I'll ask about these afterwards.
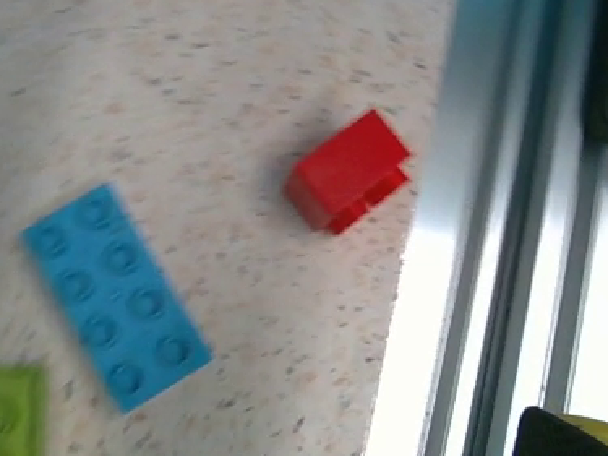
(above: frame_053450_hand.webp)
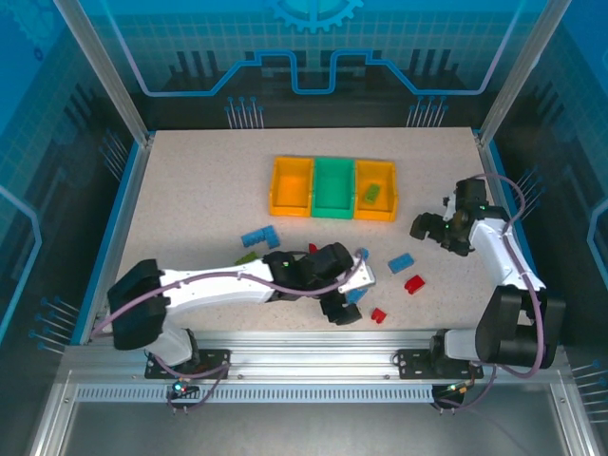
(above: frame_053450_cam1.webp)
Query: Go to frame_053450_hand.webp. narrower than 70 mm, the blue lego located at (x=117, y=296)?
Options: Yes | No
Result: Yes
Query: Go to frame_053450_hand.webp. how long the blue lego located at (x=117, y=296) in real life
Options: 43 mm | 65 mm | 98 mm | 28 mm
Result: 65 mm
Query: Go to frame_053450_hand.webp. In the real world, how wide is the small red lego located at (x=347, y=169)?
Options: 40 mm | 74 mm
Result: 40 mm
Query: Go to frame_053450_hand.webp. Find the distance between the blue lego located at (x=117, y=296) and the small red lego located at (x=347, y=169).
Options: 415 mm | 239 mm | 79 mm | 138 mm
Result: 79 mm
